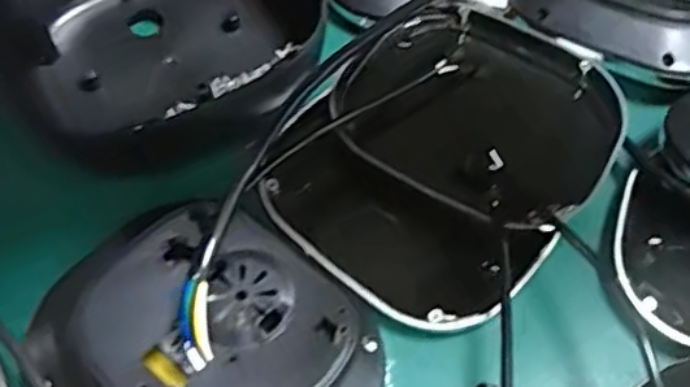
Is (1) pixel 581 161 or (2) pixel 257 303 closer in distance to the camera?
(2) pixel 257 303

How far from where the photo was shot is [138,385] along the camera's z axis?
31.0 centimetres

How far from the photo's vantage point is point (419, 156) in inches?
15.56

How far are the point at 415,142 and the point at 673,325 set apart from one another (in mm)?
157

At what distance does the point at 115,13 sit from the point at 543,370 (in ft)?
0.979

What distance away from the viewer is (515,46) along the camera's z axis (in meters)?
0.410

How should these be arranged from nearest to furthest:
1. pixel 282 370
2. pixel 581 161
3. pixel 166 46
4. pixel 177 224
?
pixel 282 370, pixel 177 224, pixel 581 161, pixel 166 46

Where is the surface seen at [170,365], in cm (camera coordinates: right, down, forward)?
(-7.2, 7.3, 34.0)

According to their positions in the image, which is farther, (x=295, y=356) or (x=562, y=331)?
(x=562, y=331)

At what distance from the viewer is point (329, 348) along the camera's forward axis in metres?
0.312

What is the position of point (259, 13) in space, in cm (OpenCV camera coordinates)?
(-5.0, -10.7, 46.0)

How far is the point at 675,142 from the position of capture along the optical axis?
354 mm

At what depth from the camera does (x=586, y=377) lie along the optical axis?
1.119 ft

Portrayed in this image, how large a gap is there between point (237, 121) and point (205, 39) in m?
0.075

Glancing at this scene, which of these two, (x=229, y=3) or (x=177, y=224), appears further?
(x=229, y=3)

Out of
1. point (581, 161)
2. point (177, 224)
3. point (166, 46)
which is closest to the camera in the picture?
point (177, 224)

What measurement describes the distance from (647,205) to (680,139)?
0.047m

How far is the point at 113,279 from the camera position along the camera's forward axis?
337 mm

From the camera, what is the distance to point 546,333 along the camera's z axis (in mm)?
346

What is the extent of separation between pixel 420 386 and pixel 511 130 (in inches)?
5.54

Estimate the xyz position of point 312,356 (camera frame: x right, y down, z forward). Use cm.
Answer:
(-1.2, 6.5, 31.1)

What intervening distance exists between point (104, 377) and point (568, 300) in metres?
0.202

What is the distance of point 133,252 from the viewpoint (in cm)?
34.1
